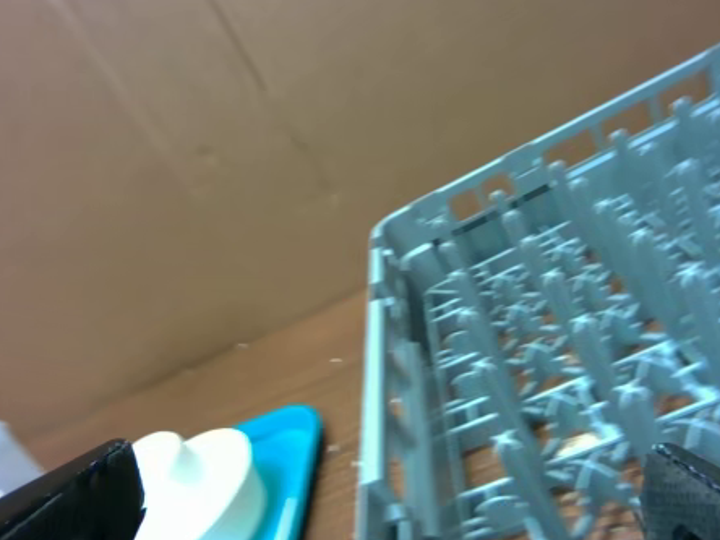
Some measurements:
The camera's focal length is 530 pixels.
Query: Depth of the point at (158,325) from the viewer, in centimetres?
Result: 72.7 centimetres
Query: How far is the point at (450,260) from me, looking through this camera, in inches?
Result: 19.9 inches
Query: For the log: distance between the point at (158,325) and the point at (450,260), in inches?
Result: 17.0 inches
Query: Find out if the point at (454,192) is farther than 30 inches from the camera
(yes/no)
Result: no
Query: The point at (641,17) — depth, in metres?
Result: 0.482 metres
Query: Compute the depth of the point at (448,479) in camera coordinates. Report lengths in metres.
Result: 0.286 metres
